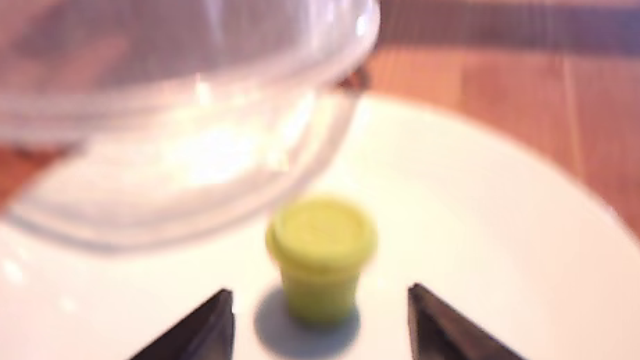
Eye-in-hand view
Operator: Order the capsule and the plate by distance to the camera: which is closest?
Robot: The capsule.
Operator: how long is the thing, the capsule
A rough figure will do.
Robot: 4 cm.
